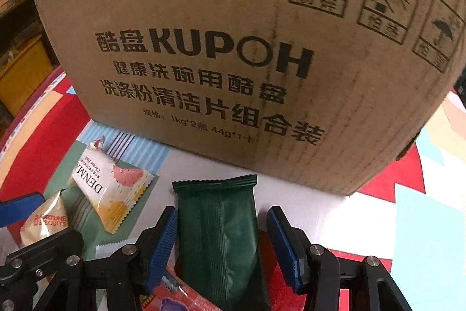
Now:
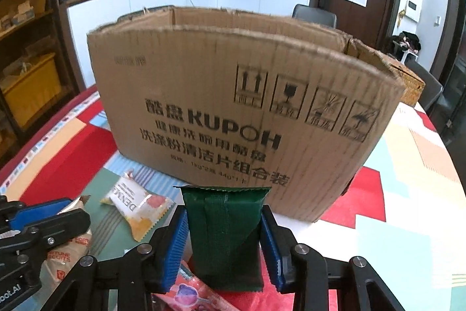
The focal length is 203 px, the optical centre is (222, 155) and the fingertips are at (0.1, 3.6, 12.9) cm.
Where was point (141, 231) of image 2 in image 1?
[114, 218]
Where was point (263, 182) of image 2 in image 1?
[282, 139]
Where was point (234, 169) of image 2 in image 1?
[234, 121]
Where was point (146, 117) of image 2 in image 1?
[102, 61]
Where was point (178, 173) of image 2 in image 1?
[159, 134]
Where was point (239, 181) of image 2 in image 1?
[243, 140]
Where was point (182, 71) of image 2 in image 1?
out of view
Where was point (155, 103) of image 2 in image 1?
[107, 35]
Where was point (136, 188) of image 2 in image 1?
[103, 161]
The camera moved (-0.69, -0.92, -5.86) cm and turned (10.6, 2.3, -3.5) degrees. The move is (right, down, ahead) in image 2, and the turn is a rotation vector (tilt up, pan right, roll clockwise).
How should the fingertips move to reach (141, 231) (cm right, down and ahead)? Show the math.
Match in image 1: (114, 218)
Lens distortion: too large to triangulate
Depth ≈ 16.3 cm
Right of the camera ≈ -7.2 cm
Down from the camera ≈ 6.7 cm
From the fingertips = (right, down, depth) - fingertips = (-7.2, 6.7, 16.3) - (0.1, 3.6, 12.9) = (-7.3, 3.1, 3.4) cm
Between the fingers? no
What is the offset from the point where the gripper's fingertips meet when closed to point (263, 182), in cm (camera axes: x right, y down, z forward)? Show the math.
Match in image 1: (282, 139)
Lens distortion: small
Without the rotation = (282, 139) rotated by (-10.6, -2.3, 3.5) degrees = (273, 180)
Shift in x = 273 - 263 = 10 px
Pixels from centre = 273 - 222 = 51 px
Depth = (focal length * move right - pixels from centre * move ahead) / shift = (203 * (-0.69) - 51 * (-5.86)) / 10 = (-140.07 - (-298.86)) / 10 = 158.79 / 10 = 15.9 cm
Right of the camera = (x - centre x) * depth / focal length = (263 - 222) * 15.9 / 203 = 3.2 cm
Down from the camera = (y - centre y) * depth / focal length = (182 - 155) * 15.9 / 203 = 2.1 cm
From the fingertips = (right, down, depth) - fingertips = (3.2, 2.1, 15.9) - (0.1, 3.6, 12.9) = (3.1, -1.5, 3.0) cm
Between the fingers? no
